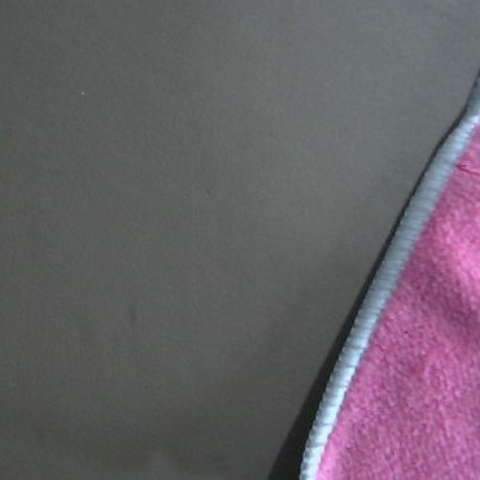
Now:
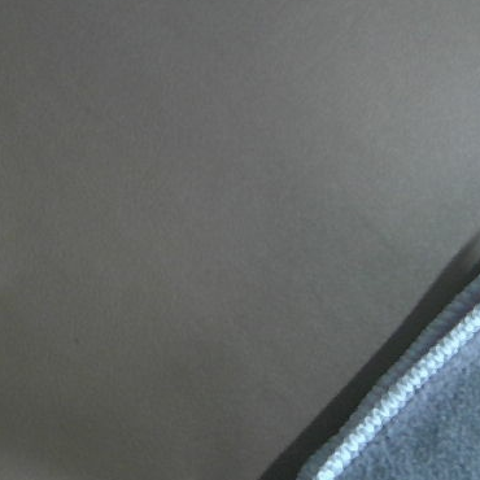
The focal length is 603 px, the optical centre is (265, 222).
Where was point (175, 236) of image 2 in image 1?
[266, 101]
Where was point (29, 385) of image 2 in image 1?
[184, 269]
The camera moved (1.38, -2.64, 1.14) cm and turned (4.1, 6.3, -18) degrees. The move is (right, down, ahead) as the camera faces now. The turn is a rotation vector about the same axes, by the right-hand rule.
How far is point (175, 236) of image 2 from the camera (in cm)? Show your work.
Match in image 1: (266, 101)
Lens distortion: small
Without the rotation = (266, 101) rotated by (-4.1, -6.3, 18) degrees = (231, 140)
Shift in y = 140 - 236 = -96 px
Pixels from centre = 140 - 222 = -82 px
Depth = (focal length * move down - pixels from centre * move ahead) / shift = (603 * (-2.64) - (-82) * 1.14) / (-96) = (-1591.92 - (-93.48)) / (-96) = -1498.44 / (-96) = 15.6 cm
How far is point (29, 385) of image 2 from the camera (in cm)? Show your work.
Match in image 1: (184, 269)
Lens distortion: small
Without the rotation = (184, 269) rotated by (-4.1, -6.3, 18) degrees = (98, 275)
Shift in y = 275 - 385 = -110 px
Pixels from centre = 275 - 222 = 53 px
Depth = (focal length * move down - pixels from centre * move ahead) / shift = (603 * (-2.64) - 53 * 1.14) / (-110) = (-1591.92 - 60.42) / (-110) = -1652.34 / (-110) = 15.0 cm
